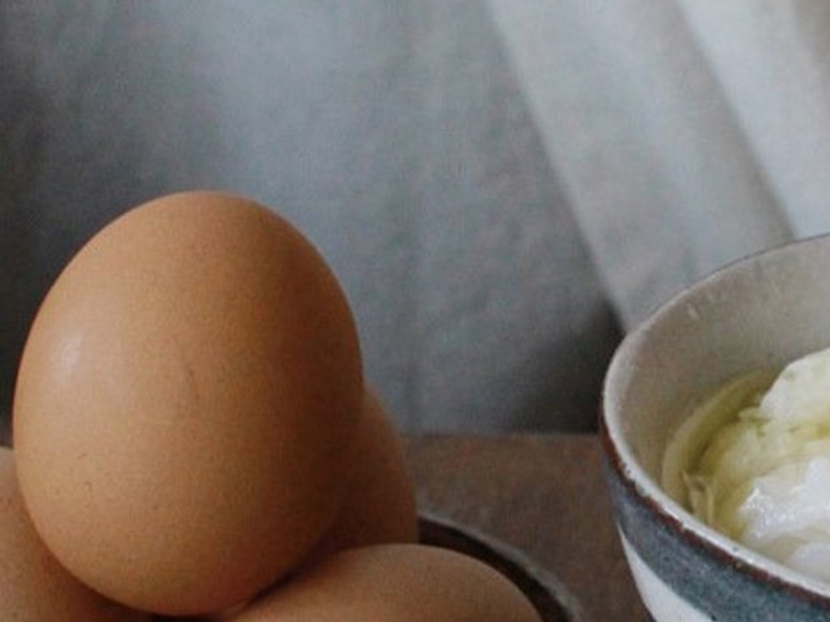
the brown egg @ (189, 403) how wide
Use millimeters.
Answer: 45 millimeters
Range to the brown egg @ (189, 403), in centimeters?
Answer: 35.2 centimeters
